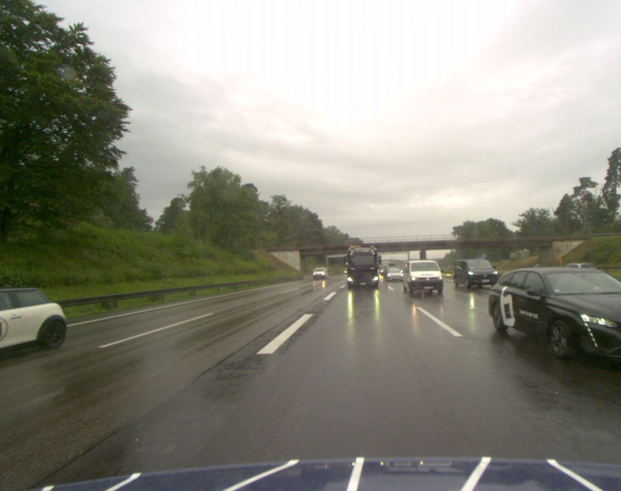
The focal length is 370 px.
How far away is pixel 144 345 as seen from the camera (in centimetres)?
944

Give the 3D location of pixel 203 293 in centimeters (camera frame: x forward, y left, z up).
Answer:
(2763, 728, -351)

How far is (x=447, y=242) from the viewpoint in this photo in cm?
6929

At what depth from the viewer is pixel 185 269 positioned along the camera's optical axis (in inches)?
1261

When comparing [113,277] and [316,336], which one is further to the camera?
[113,277]

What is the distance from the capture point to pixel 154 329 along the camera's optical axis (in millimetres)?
11918

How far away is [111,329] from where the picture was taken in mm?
12506

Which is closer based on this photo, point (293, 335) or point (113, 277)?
point (293, 335)

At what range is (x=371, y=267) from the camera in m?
28.9

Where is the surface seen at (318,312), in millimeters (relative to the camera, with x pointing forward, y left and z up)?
(14390, -429, -2597)

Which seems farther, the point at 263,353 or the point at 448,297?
the point at 448,297

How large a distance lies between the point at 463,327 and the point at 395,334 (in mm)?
1909

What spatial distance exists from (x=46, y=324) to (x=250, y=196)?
50.1 metres

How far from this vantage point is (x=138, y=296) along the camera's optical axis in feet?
65.0

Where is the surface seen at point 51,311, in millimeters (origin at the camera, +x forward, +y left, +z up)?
(8952, 5531, -1489)

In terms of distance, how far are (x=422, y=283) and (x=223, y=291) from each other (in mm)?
16121

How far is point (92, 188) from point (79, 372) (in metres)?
27.2

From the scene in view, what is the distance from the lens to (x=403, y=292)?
73.0 ft

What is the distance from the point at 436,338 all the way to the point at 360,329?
2.27 m

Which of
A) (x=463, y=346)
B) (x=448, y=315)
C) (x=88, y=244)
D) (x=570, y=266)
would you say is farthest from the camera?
(x=570, y=266)

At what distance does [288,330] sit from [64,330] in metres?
4.98

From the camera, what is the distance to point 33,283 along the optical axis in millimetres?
17951

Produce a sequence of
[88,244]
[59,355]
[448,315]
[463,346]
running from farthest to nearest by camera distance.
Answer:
1. [88,244]
2. [448,315]
3. [59,355]
4. [463,346]
